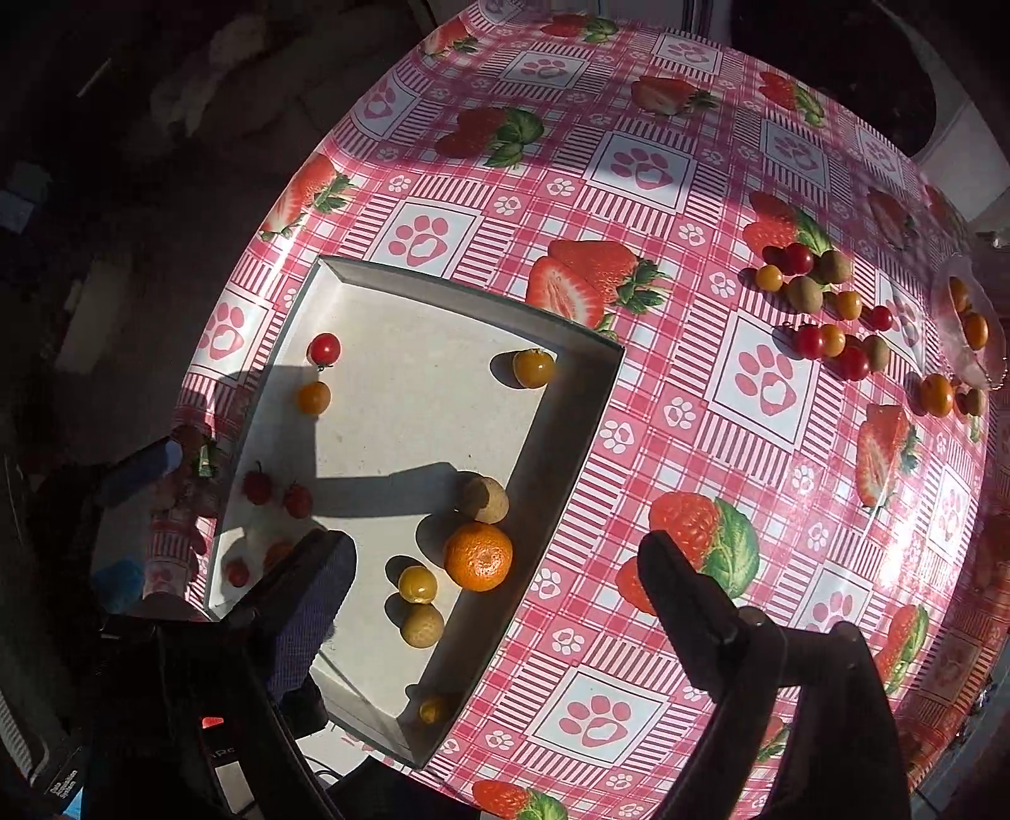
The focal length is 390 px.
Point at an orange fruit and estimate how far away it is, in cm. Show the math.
Pixel: (478, 550)
Opposite edges: (444, 556), (512, 556)
Size in the image = 512 - 444 = 68 px
Actual size ≈ 3.5 cm
Distance = focal length × actual size / size in the image = 390 × 3.5 / 68 = 20.1 cm
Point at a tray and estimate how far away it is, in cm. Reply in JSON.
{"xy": [426, 411], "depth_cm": 24.0}
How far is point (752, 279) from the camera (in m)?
0.210
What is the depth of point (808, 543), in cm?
18.5
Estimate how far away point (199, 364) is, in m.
0.235
